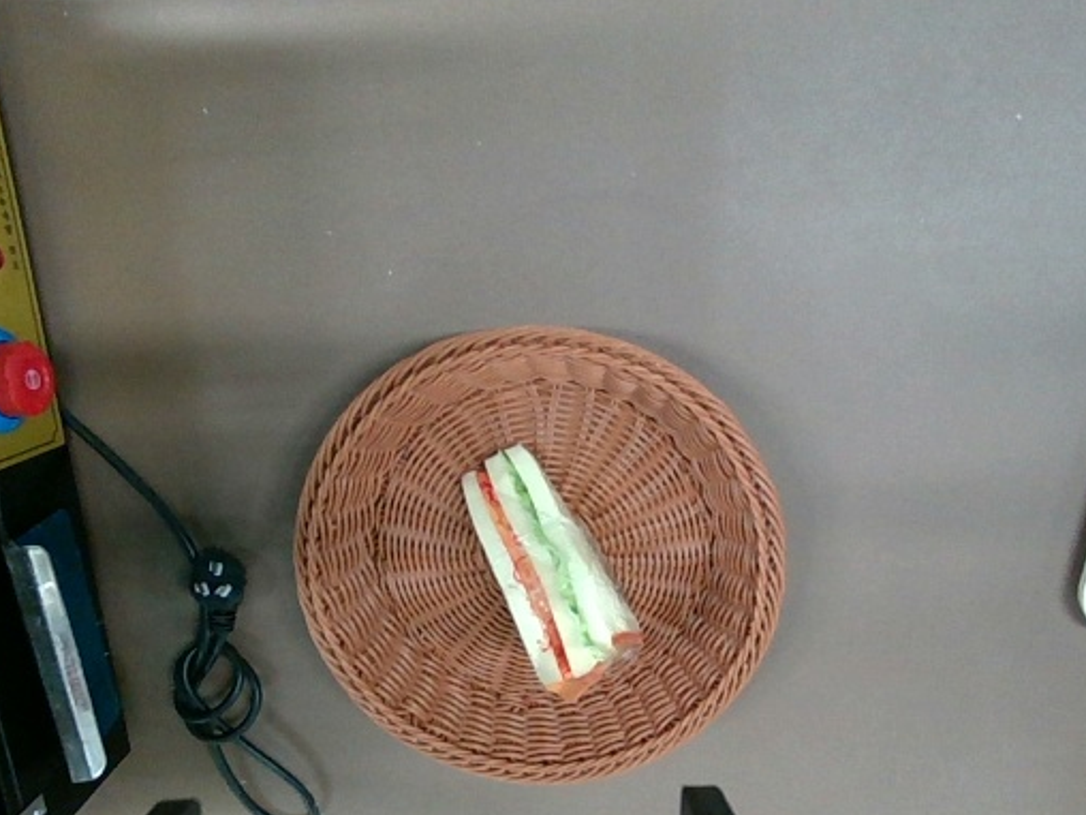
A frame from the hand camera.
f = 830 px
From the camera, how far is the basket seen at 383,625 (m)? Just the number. 0.548
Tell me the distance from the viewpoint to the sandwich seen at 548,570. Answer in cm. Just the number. 45.8
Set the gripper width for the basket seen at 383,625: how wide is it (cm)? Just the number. 29.5
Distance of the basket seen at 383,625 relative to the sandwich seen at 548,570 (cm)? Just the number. 14.9
